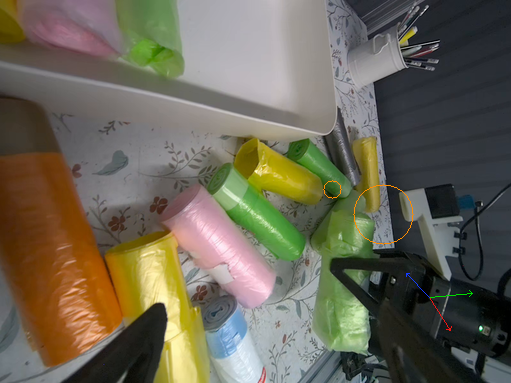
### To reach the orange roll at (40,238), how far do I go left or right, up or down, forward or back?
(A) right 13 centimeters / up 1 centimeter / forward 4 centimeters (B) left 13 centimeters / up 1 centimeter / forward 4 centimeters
(B) left 13 centimeters / up 1 centimeter / forward 4 centimeters

